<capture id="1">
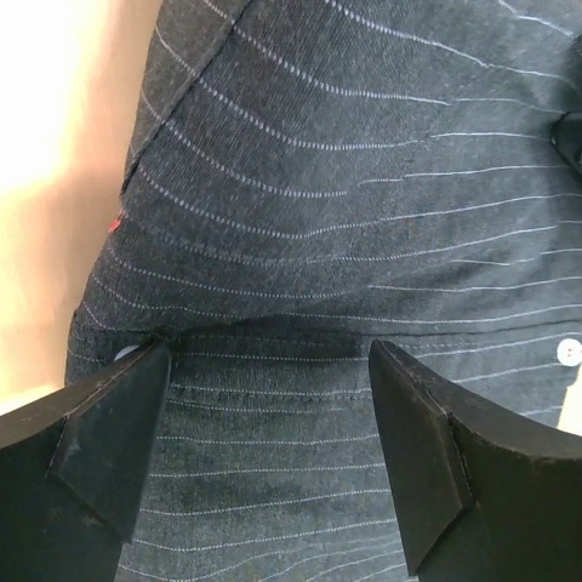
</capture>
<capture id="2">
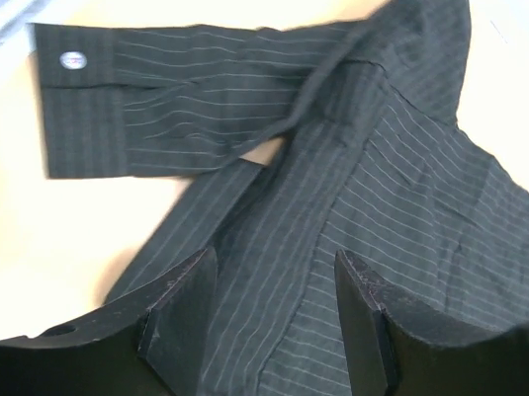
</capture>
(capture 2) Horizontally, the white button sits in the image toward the left.
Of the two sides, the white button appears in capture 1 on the right.
